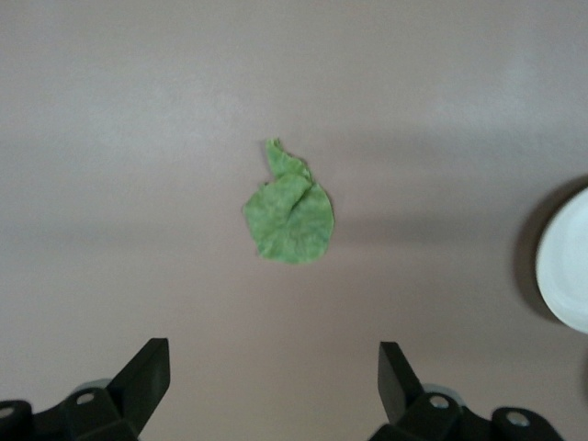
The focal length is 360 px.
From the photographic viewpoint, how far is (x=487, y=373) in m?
0.476

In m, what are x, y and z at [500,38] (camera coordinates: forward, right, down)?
(0.376, 0.217, -0.199)

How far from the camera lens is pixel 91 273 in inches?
17.56

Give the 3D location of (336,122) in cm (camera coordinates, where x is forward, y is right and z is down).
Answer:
(39.9, 4.5, -11.4)

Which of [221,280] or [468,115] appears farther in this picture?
[221,280]

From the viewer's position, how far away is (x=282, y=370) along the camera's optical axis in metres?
0.478

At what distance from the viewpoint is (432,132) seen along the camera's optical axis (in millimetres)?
400

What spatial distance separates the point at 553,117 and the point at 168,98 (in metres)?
0.430

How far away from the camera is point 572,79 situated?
38.5 cm

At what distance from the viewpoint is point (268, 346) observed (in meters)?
0.469

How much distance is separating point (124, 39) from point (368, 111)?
0.276 m

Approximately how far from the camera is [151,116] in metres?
0.399

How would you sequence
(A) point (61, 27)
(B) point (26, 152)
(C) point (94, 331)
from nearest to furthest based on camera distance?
(A) point (61, 27), (B) point (26, 152), (C) point (94, 331)

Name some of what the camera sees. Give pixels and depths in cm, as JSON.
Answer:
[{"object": "lettuce", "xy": [289, 209], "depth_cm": 41.1}]

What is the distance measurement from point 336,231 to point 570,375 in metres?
0.376

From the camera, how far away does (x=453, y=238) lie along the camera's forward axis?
0.431 m

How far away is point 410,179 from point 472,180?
0.073 meters

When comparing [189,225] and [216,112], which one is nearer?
[216,112]
